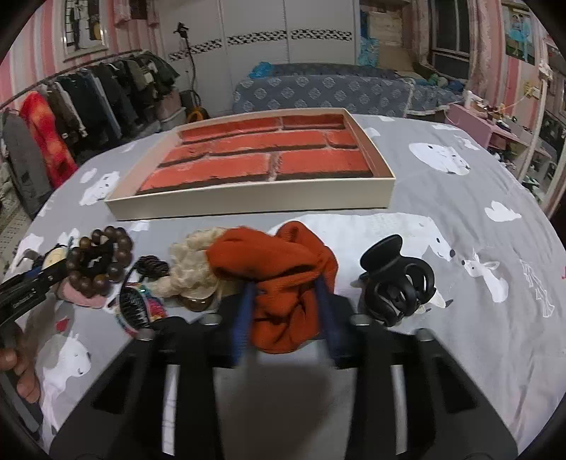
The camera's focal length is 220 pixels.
Weighing pixel (208, 272) against the tray near (248, 205) for camera distance, the nearer is pixel (208, 272).
Taking depth into account, pixel (261, 247) and the tray near (248, 205) are 10.1 cm apart.
Judging by eye, pixel (261, 247) is 11.1 cm from the camera.
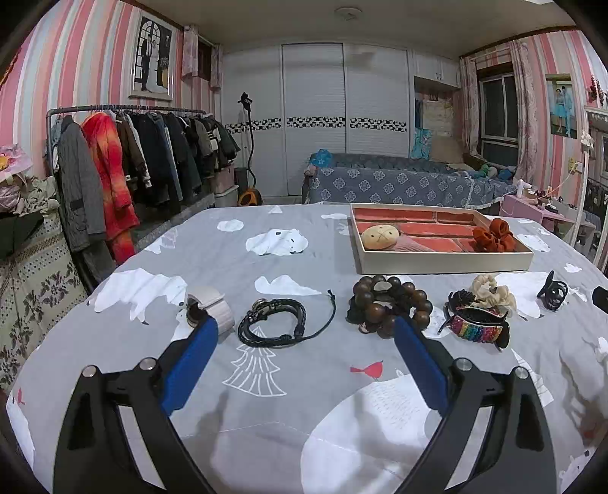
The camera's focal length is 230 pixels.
Weighing the grey bear-print tablecloth near (304, 399) against the cream scrunchie near (492, 293) for camera distance, the nearer is the grey bear-print tablecloth.
Taking depth into account, the grey bear-print tablecloth near (304, 399) and pixel (378, 410) are 5.7 cm apart.
Judging by eye, the rainbow clip near (477, 329) is 17.6 cm from the camera.
